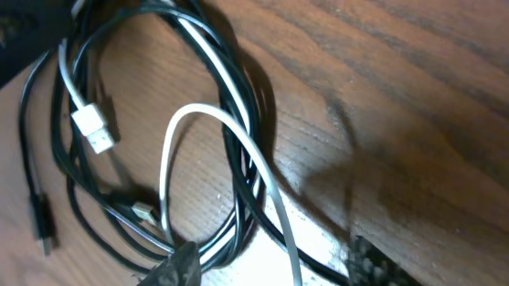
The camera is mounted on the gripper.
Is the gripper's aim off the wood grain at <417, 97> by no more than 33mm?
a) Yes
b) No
b

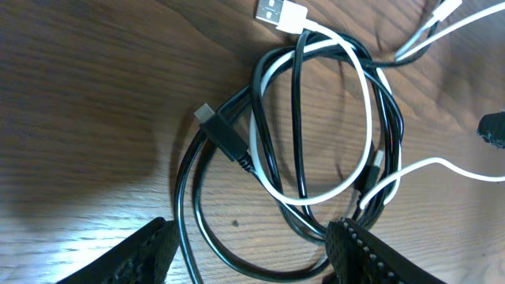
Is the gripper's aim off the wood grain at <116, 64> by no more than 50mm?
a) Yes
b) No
b

